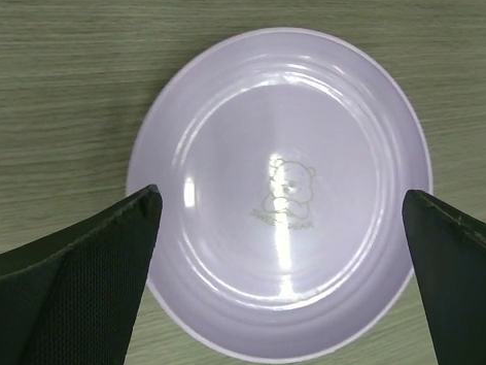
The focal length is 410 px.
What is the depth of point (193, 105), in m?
0.236
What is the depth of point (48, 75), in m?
0.225
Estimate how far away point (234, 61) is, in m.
0.241
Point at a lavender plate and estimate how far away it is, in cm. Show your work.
Location: (282, 123)
Edge pixels: (245, 33), (320, 355)
Size in pixels = sqrt((320 - 245)^2 + (355 - 33)^2) = 331 px
True size: about 19.7 cm
Distance from the camera = focal length * true size / size in pixels = 410 * 19.7 / 331 = 24.4 cm
